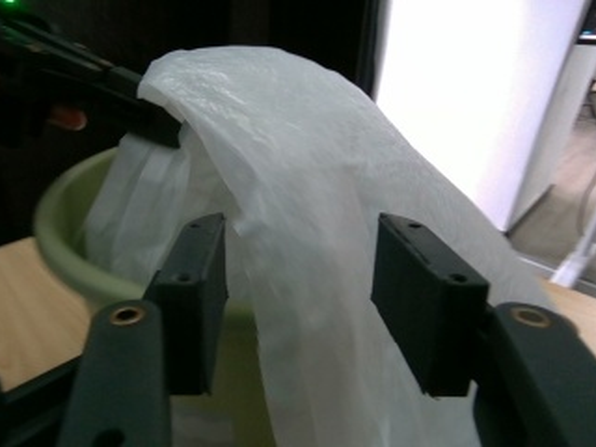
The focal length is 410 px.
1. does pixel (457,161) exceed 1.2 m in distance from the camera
Yes
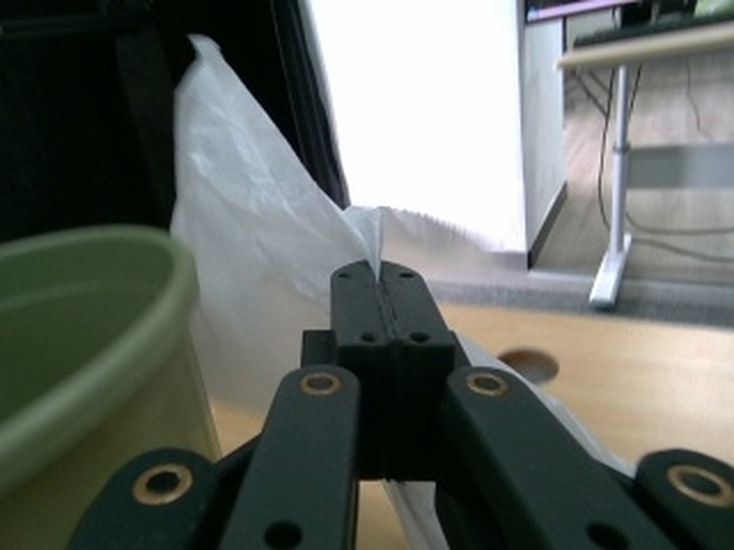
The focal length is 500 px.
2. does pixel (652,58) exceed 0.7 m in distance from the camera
Yes
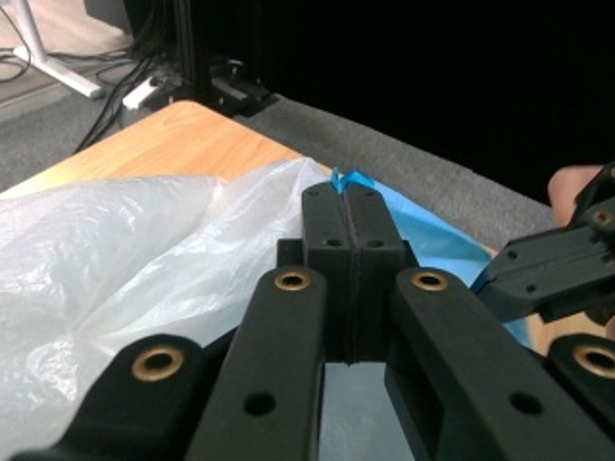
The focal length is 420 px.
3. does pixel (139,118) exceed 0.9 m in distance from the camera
Yes
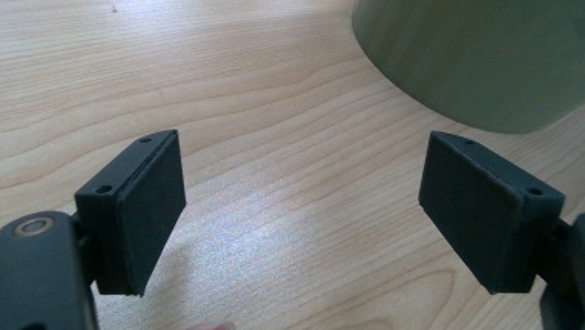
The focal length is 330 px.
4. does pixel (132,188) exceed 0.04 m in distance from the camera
Yes
